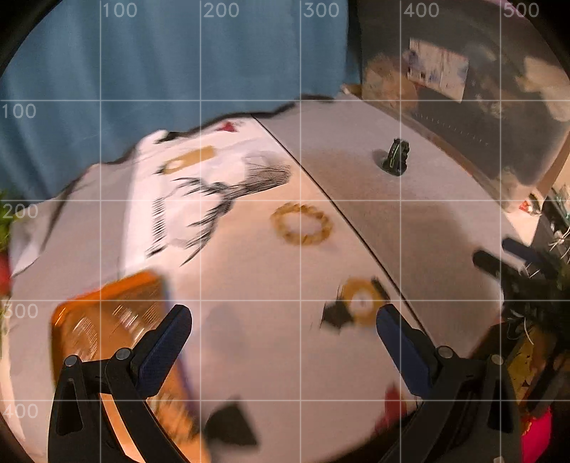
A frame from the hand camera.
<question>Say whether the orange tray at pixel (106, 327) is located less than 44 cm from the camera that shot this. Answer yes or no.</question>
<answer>Yes</answer>
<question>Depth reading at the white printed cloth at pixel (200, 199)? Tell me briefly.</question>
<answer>Around 32.3 cm.</answer>
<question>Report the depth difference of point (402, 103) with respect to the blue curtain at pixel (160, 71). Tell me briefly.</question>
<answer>Point (402, 103) is 13.2 cm farther back.</answer>
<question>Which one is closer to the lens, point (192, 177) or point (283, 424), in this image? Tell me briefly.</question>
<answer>The nearer one is point (283, 424).</answer>
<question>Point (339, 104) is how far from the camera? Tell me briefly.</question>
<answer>It's roughly 54.4 cm from the lens.</answer>
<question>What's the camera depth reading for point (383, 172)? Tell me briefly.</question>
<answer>Estimated at 34.3 cm.</answer>
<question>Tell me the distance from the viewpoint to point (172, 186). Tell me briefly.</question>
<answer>Approximately 35.1 cm.</answer>
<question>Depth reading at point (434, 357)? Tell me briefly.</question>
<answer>Looks like 6.1 cm.</answer>
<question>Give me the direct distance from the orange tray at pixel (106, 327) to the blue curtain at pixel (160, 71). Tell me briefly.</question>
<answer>Approximately 48.6 cm.</answer>
